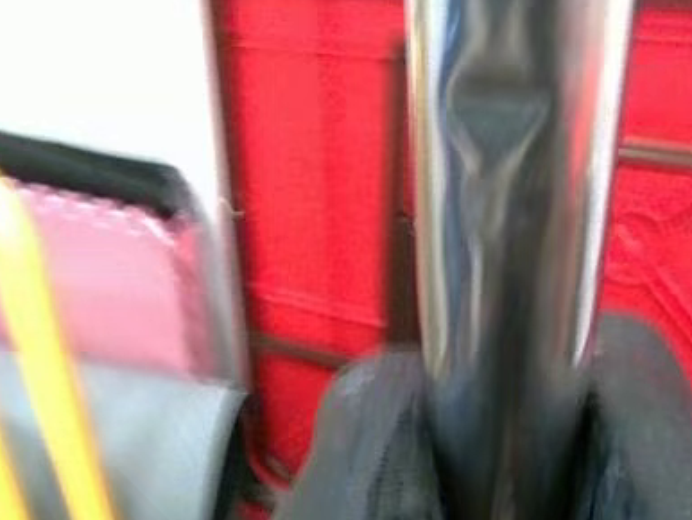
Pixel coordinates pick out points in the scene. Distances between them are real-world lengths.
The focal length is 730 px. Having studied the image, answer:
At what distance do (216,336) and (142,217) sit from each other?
198mm

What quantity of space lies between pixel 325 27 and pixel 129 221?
0.370 m

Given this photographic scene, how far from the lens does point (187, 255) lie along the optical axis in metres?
0.945

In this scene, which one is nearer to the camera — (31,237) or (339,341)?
(31,237)

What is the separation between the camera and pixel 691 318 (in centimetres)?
64.1

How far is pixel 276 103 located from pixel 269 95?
0.41 inches

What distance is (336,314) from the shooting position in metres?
0.844

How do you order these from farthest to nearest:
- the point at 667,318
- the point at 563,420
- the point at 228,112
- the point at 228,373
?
the point at 228,373
the point at 228,112
the point at 667,318
the point at 563,420

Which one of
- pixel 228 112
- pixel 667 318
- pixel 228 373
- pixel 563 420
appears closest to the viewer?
pixel 563 420

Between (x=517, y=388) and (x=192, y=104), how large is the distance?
88.7 cm

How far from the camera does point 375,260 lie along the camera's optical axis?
0.793 metres

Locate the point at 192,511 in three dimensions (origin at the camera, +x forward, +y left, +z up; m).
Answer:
(0.819, 0.173, -0.285)

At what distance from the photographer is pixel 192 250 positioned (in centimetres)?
95.6

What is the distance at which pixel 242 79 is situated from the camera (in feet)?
2.591

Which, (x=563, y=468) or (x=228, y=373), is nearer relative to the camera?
(x=563, y=468)

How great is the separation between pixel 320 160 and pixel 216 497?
0.485 m

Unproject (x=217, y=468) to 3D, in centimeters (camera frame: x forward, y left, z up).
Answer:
(95.1, 16.7, -27.4)

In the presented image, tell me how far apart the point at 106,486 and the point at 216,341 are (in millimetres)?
266

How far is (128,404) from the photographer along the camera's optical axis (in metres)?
0.871

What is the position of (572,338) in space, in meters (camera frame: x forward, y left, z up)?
(0.066, -0.021, -0.007)

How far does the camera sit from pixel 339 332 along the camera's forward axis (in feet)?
2.790

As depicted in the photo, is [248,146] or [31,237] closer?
[31,237]

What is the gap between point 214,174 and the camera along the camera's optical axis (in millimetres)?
930
